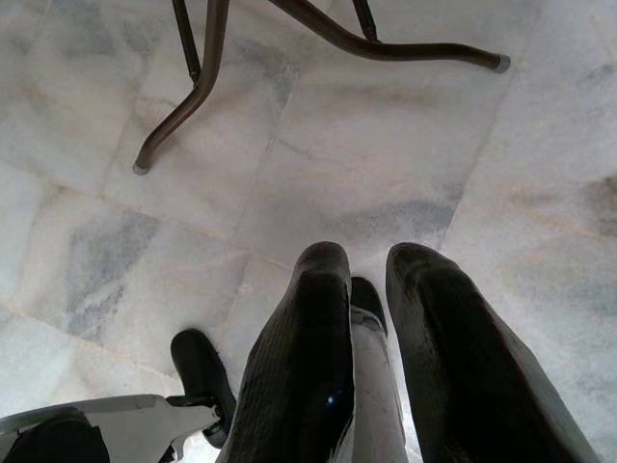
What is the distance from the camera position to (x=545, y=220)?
60.0cm

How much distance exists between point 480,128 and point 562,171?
140mm

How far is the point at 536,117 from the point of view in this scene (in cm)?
61.8

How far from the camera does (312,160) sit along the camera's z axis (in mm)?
669

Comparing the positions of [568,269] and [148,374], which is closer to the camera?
[568,269]

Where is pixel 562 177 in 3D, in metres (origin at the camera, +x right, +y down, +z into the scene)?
(0.394, -0.077, 0.603)

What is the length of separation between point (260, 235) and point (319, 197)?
0.396 feet

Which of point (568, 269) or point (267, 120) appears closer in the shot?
point (568, 269)

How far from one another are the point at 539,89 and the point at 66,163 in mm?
866

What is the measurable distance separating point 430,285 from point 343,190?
588mm

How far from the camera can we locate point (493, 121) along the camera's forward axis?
2.057 ft

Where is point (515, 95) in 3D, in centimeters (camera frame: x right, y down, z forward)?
(33.3, -21.2, 62.6)

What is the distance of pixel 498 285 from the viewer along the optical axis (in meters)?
0.60

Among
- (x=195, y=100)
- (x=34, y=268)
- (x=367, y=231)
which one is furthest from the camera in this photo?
(x=34, y=268)

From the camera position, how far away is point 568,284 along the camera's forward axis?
58.6 cm

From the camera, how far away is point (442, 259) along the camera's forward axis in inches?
3.17

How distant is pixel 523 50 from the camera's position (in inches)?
24.86

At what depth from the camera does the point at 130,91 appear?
2.470ft

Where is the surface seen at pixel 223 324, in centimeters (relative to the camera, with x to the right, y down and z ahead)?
(-14.8, 16.7, 65.9)

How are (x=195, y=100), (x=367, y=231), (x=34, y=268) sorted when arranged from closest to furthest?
(x=195, y=100) < (x=367, y=231) < (x=34, y=268)

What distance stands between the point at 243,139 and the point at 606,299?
632 mm

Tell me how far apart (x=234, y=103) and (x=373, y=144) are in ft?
0.86

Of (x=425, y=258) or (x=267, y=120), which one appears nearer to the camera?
(x=425, y=258)
